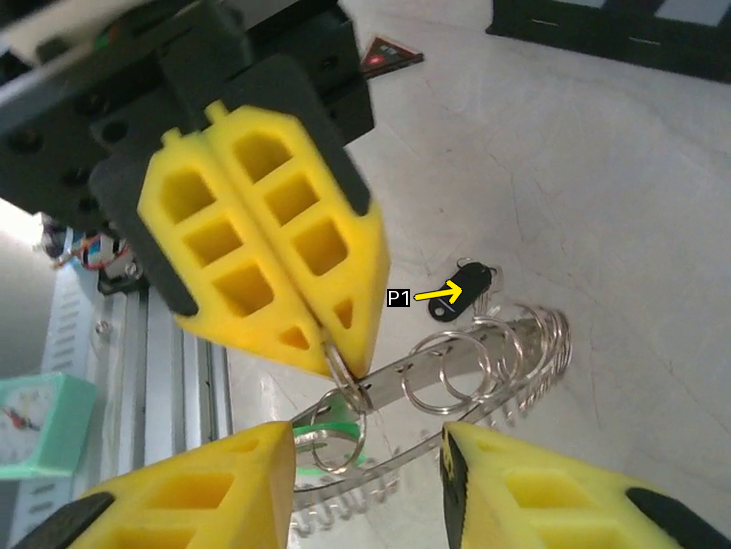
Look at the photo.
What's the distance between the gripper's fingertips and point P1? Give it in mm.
210 millimetres.
